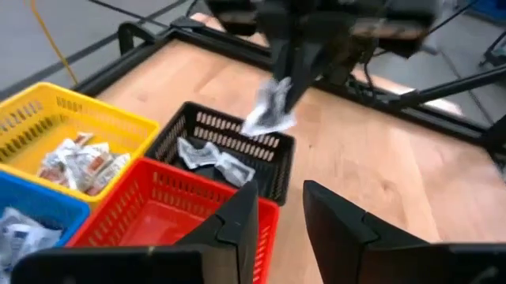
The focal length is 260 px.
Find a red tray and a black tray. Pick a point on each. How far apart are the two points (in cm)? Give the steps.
Red tray: at (162, 197), depth ≈ 28.1 cm
Black tray: at (201, 125), depth ≈ 35.1 cm
Difference across the image ≈ 9.0 cm
Depth difference = 35.1 - 28.1 = 7.0 cm
Straight-line distance = √(difference across the image² + depth difference²) = √(9.0² + 7.0²) = 11.4 cm
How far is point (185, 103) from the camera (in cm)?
33.5
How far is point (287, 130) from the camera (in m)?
0.434
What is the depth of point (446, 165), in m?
0.476
